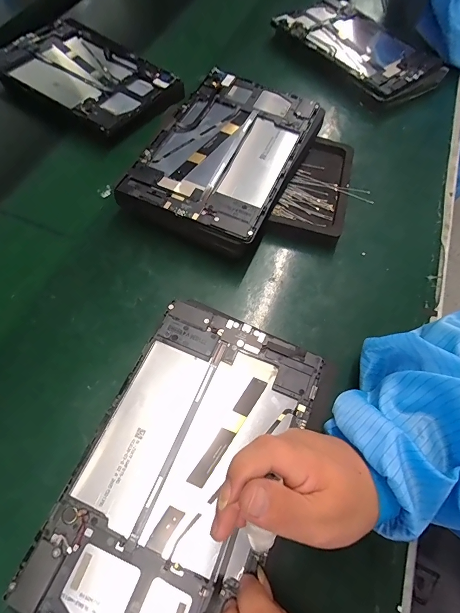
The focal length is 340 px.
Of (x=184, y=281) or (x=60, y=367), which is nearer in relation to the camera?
(x=60, y=367)

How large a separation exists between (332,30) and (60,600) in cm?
79.5

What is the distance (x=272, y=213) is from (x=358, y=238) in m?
0.10

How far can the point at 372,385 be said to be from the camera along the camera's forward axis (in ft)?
0.96

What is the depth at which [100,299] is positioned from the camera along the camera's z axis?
34.6cm

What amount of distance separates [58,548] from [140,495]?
60 millimetres

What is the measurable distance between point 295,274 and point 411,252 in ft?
0.46

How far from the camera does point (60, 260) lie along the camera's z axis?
37.1cm

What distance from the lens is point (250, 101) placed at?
0.44 m

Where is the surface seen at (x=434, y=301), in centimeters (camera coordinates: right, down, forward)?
(22.0, -0.5, 36.9)

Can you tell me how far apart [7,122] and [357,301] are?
59.3 centimetres

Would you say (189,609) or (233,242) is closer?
(189,609)

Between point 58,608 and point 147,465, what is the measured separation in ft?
0.31

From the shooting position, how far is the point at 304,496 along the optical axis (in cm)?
18.9

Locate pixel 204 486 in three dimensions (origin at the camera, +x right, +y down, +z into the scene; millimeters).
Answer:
(-19, 134, 255)

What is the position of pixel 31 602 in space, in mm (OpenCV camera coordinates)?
(-126, 188, 217)

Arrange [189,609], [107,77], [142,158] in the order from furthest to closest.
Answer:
[107,77] → [142,158] → [189,609]

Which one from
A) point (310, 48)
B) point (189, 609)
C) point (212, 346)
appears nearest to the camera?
point (189, 609)

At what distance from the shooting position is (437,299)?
0.37 metres

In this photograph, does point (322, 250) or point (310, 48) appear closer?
point (322, 250)

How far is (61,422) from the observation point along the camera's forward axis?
0.29 m

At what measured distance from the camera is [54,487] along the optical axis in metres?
0.27

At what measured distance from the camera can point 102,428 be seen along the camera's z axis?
0.888 ft
